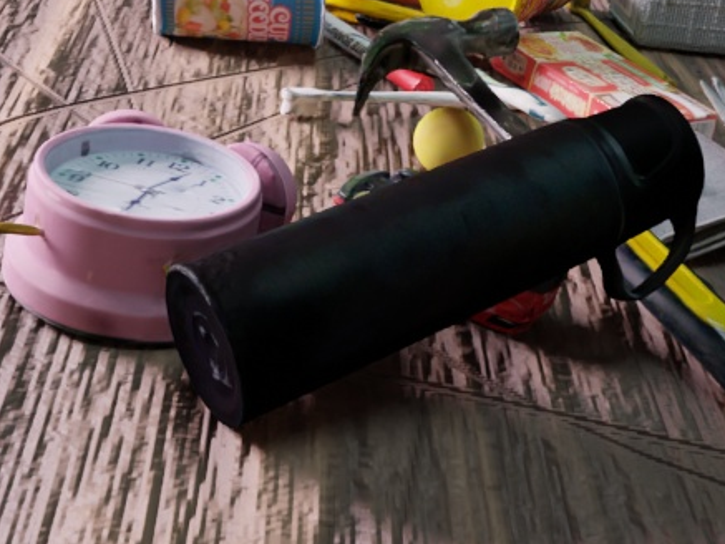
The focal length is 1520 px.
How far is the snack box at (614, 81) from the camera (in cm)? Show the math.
Edges: (524, 31), (705, 137)
Real size across the view ≈ 14.1 cm
Size in pixels = √((705 − 524)² + (137 − 31)²) = 210 px
Depth = focal length × real size ÷ size in pixels = 1520 × 14.1 ÷ 210 = 102.1 cm
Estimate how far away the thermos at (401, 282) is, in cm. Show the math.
Edges: (173, 343), (702, 174)
Real size across the view ≈ 23.9 cm
Size in pixels = √((702 − 173)² + (343 − 174)²) = 555 px
Depth = focal length × real size ÷ size in pixels = 1520 × 23.9 ÷ 555 = 65.5 cm
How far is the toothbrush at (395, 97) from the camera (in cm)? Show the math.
Edges: (280, 100), (529, 100)
Real size across the view ≈ 15.6 cm
Size in pixels = 529 − 280 = 249 px
Depth = focal length × real size ÷ size in pixels = 1520 × 15.6 ÷ 249 = 95.2 cm
